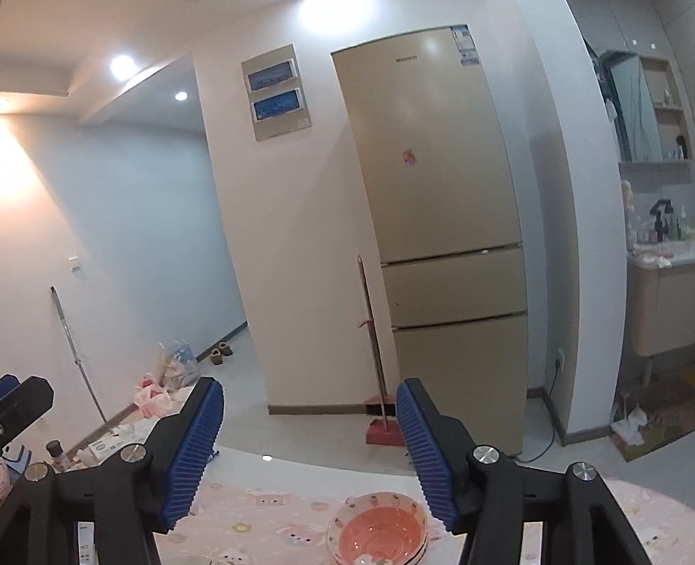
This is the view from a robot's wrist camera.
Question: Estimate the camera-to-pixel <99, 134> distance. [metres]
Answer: From where the picture was taken, pixel <99, 134> is about 2.26 m away.

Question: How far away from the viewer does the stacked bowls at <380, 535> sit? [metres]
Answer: The stacked bowls at <380, 535> has a depth from the camera of 0.39 m.

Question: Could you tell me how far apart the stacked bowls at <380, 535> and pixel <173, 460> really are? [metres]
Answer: The actual distance between the stacked bowls at <380, 535> and pixel <173, 460> is close to 0.44 m.

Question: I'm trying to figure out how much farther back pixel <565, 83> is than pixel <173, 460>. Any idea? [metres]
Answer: Pixel <565, 83> is farther from the camera than pixel <173, 460> by 0.94 m.

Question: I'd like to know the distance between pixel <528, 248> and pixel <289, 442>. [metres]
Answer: The actual distance between pixel <528, 248> and pixel <289, 442> is close to 1.64 m.

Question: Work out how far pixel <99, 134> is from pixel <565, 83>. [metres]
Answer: The distance from pixel <99, 134> to pixel <565, 83> is 3.21 m.

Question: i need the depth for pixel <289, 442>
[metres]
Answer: From the lens, pixel <289, 442> is about 1.83 m away.

